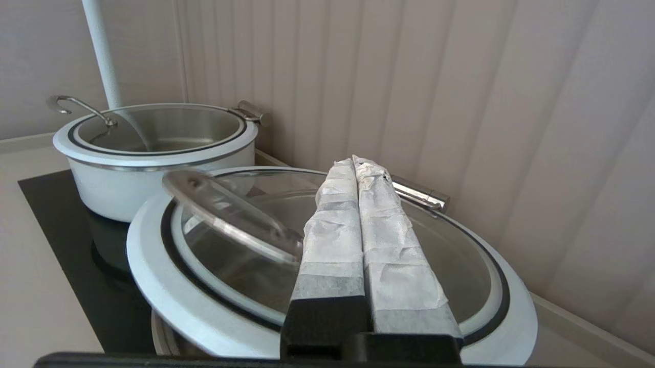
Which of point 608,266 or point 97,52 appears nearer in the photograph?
point 608,266

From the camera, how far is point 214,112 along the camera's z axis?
0.716 m

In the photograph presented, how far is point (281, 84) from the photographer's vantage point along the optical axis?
27.49 inches

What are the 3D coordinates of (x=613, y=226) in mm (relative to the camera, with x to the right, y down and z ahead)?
(321, 46, 369)

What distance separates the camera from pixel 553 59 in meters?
0.365

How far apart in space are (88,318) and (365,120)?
0.478 metres

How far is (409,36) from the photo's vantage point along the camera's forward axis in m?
0.474

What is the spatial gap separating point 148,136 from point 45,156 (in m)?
0.284

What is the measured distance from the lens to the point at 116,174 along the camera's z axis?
19.22 inches

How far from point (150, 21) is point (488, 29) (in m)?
0.847

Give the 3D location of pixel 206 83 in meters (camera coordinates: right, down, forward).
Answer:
(-0.343, -0.284, 0.919)

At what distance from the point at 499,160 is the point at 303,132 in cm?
38.8

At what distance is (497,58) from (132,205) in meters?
0.565

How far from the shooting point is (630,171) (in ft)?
1.137

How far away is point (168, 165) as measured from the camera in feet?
1.589

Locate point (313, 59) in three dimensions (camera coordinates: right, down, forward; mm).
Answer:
(-29, -234, 614)

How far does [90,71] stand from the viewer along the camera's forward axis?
2.744 ft

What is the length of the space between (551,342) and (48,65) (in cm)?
112.0

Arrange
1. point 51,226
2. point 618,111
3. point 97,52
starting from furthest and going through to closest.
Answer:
point 97,52 > point 51,226 > point 618,111

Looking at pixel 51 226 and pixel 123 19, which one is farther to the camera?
pixel 123 19

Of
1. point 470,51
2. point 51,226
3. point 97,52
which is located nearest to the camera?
point 470,51

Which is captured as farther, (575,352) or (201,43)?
(201,43)

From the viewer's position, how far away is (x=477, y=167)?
458 mm
